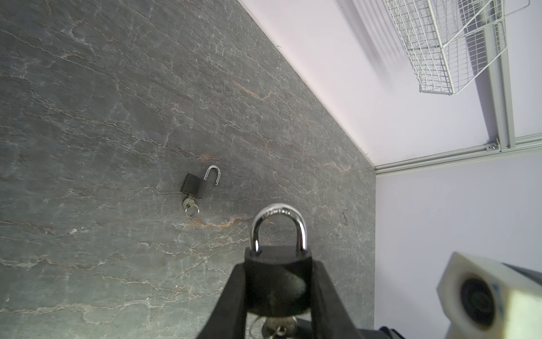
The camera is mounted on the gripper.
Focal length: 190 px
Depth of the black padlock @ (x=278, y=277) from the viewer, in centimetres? 8.5 cm.
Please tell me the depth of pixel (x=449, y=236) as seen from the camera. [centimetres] 61.1 cm.
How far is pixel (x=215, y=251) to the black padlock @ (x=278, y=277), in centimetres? 25.6 cm.
